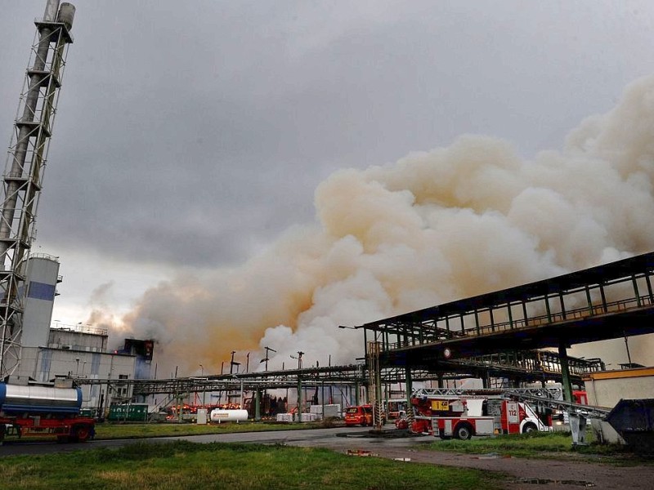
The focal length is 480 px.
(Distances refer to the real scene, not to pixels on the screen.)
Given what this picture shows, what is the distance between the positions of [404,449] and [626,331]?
22.3m

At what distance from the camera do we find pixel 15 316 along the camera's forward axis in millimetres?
43219

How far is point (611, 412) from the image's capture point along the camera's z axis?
17.2 meters

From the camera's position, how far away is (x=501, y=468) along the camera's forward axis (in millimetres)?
13672

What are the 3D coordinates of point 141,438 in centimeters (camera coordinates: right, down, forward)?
(-1085, 1128, 2808)

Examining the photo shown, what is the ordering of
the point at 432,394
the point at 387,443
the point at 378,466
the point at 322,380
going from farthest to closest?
the point at 322,380 > the point at 432,394 > the point at 387,443 > the point at 378,466

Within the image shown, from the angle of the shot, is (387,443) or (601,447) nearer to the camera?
(601,447)

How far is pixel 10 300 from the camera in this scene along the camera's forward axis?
4191 centimetres

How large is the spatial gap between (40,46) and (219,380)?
166ft

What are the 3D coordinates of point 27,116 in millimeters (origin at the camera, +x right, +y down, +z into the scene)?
(-28569, -12277, 45906)

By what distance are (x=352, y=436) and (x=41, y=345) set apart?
192 feet

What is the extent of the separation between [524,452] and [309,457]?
28.1ft

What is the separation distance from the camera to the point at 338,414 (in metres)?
65.2

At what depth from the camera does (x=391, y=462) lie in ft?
47.0

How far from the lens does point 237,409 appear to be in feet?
197

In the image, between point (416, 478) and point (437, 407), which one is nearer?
point (416, 478)

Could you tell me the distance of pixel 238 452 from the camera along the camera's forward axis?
1730 cm

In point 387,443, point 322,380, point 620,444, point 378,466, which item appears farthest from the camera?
point 322,380

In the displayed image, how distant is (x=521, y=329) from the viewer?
35969 mm

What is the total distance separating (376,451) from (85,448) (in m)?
12.4

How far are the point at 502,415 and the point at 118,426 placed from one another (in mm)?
34698

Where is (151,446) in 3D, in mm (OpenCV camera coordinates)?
(-6477, 7443, 17781)

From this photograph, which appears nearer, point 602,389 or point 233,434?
point 602,389
